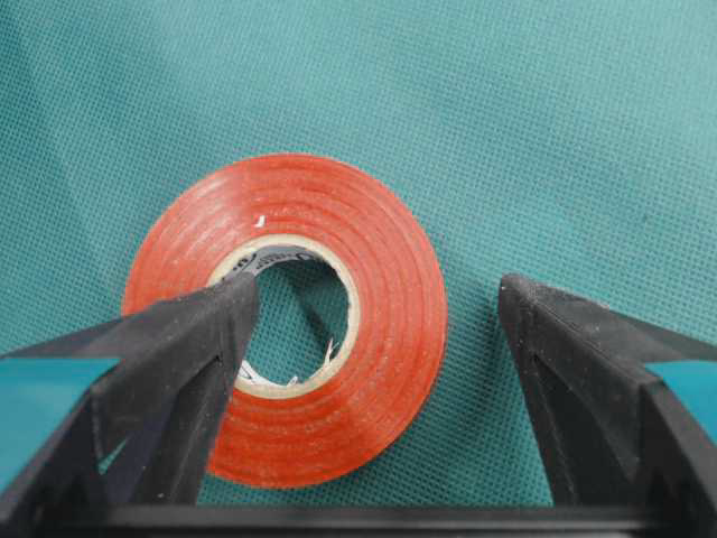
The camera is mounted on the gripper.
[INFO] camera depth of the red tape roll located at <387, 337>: 153 mm
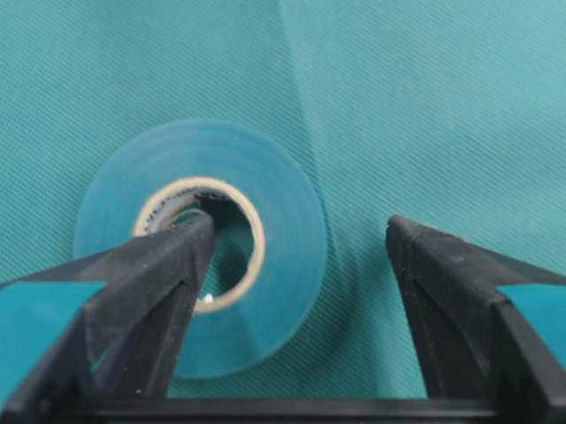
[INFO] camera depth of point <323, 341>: 166 mm
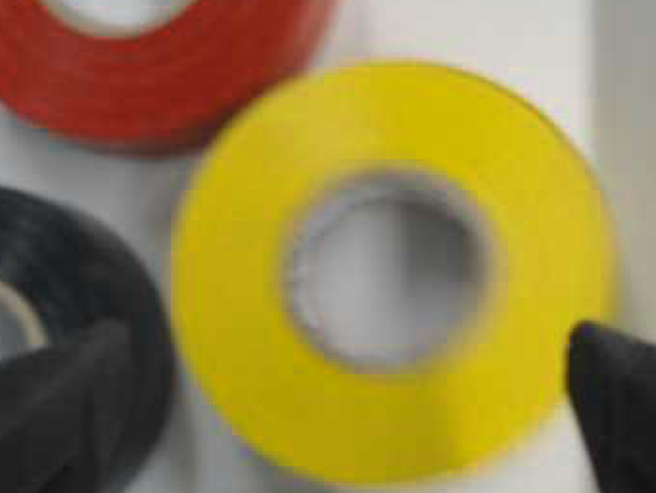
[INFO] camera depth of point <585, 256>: 198 mm
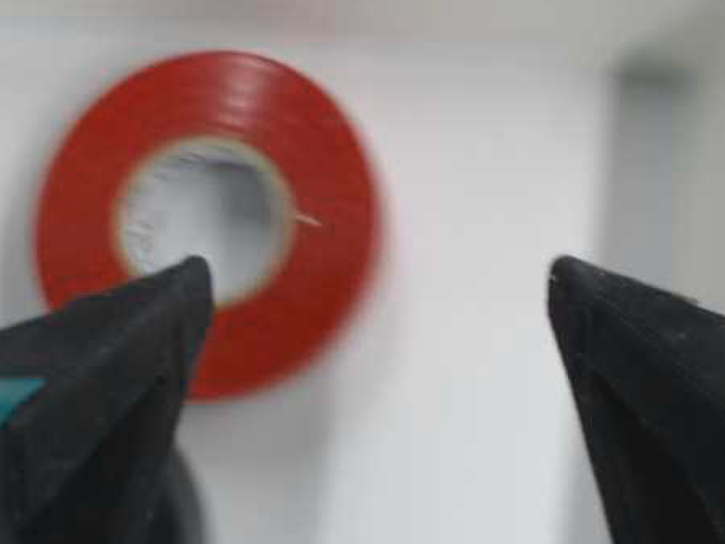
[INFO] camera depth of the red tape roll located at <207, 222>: 224 mm
